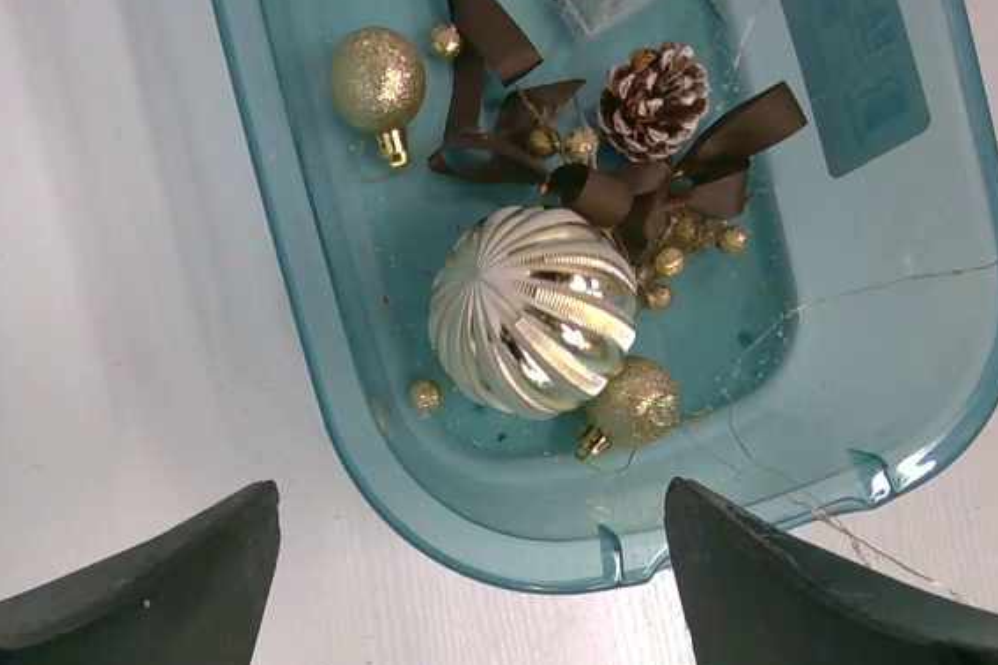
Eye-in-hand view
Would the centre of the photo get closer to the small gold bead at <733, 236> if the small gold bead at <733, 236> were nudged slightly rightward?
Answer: No.
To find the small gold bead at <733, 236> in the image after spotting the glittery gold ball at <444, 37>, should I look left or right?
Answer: Right.
